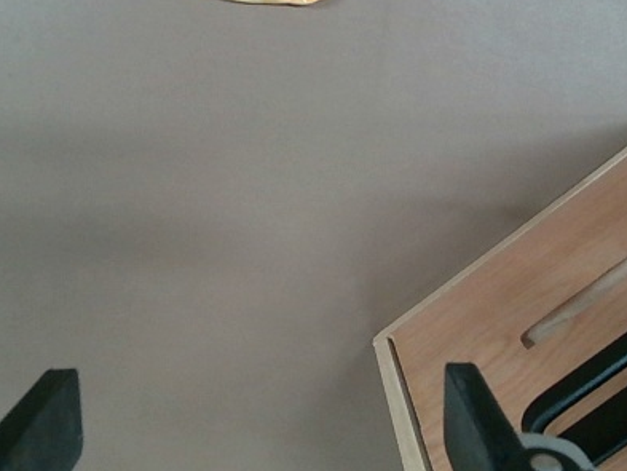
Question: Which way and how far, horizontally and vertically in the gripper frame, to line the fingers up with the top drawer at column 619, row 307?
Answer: 20.6 cm right / 7.9 cm down

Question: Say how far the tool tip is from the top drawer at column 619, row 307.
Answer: about 29.8 cm

